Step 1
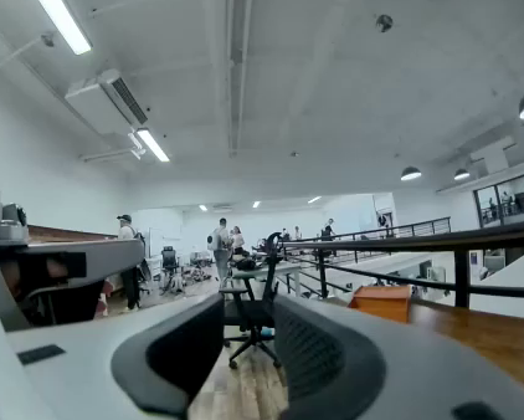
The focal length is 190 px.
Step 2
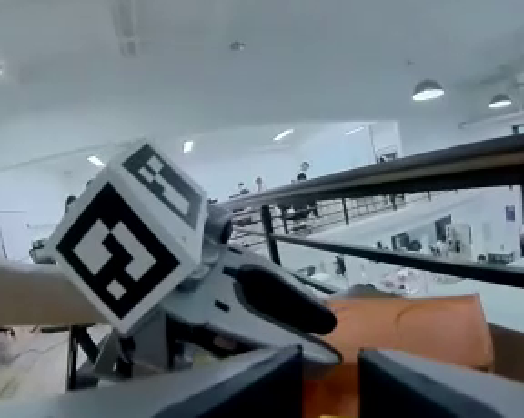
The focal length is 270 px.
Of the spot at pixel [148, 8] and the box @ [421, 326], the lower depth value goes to the box @ [421, 326].
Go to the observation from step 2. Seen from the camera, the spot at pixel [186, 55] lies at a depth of 372 cm.
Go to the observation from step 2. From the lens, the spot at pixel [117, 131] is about 382 cm away.
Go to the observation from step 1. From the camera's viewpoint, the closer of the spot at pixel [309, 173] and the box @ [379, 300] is the box @ [379, 300].
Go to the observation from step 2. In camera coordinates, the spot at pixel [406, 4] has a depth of 290 cm.
